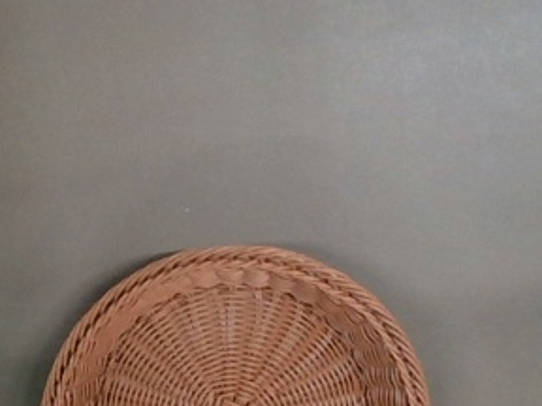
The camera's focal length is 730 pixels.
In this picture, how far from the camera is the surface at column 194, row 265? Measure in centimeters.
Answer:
52.5
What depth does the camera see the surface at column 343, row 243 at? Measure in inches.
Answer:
23.2
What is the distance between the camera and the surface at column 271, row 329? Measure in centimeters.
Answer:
57.0
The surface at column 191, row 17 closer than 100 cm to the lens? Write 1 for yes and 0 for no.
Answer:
1
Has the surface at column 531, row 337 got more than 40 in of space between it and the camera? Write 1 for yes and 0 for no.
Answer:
0
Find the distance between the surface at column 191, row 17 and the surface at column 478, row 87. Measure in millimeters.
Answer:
229
